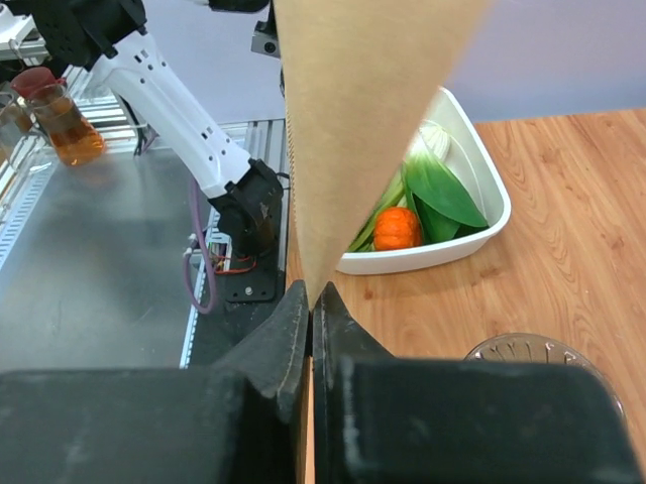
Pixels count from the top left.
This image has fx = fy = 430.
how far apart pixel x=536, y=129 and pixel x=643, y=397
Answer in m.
0.465m

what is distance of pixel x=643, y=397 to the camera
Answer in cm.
48.0cm

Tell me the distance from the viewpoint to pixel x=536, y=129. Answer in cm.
76.3cm

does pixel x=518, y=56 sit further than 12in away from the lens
yes

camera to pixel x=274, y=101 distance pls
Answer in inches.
32.4in

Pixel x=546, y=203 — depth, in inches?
26.0in

